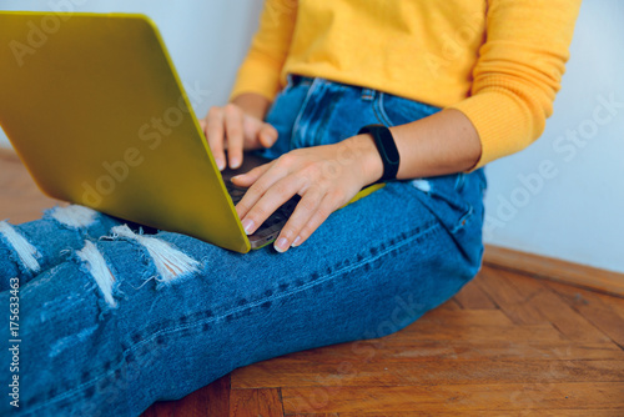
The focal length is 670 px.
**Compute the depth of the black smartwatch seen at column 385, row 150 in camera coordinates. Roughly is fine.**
28 in.

